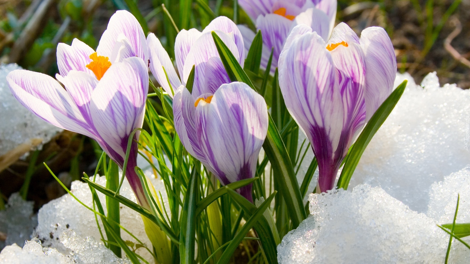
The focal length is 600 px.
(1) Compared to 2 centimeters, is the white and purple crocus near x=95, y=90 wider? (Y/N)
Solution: Y
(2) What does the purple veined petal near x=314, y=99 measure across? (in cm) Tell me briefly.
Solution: Somewhere near 1.7 centimeters.
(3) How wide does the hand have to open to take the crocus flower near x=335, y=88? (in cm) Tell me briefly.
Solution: Just about 3.4 centimeters.
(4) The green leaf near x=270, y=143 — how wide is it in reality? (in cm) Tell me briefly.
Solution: Close to 0.7 centimeters.
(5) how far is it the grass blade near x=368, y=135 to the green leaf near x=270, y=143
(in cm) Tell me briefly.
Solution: 3.3 centimeters or so.
